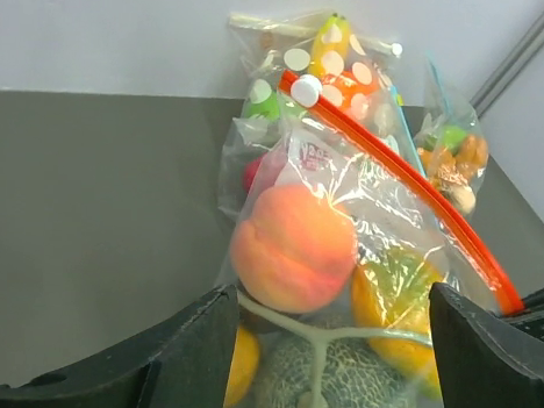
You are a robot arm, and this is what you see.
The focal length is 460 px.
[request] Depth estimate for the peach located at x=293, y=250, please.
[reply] 26.7 cm.
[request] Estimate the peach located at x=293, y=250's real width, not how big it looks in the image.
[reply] 7.0 cm.
